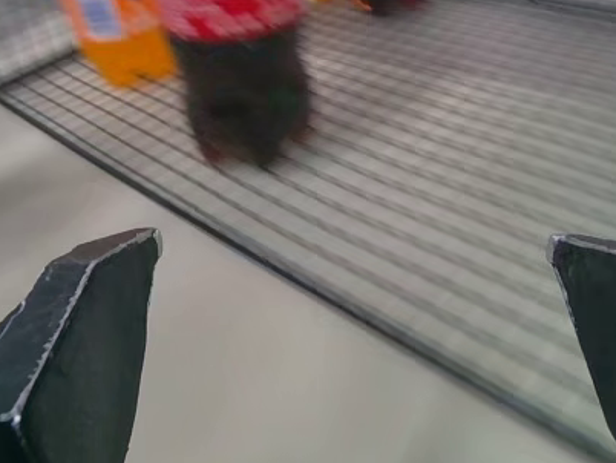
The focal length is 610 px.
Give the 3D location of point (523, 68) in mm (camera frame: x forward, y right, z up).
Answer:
(315, 115, 87)

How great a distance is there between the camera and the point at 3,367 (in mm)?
62

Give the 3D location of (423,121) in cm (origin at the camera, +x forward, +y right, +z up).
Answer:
(29.1, 5.6, 5.3)

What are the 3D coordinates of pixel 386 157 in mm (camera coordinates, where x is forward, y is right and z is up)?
(273, 36, 34)

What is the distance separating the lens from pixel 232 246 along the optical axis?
0.243 meters

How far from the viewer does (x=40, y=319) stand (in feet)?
0.222

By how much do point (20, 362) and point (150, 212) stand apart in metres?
0.210

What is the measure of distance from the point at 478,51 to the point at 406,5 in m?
0.077

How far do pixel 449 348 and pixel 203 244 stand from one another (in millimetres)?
107

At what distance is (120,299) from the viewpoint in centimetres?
8.4

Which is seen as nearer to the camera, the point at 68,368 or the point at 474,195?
the point at 68,368

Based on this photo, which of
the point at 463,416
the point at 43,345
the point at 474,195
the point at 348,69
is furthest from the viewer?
the point at 348,69

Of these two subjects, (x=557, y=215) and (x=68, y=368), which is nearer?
(x=68, y=368)

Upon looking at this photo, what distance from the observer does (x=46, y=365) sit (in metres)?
0.063

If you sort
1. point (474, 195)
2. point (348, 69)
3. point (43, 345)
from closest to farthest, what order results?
point (43, 345), point (474, 195), point (348, 69)

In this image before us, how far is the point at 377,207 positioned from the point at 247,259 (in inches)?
2.25

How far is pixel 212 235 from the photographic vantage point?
0.819 feet

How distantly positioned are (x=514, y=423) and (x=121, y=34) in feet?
0.928

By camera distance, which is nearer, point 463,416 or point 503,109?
point 463,416

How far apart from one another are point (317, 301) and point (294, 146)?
98 millimetres

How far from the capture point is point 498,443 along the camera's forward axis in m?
0.170

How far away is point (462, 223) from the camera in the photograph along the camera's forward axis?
9.25 inches

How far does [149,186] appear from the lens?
0.280 meters
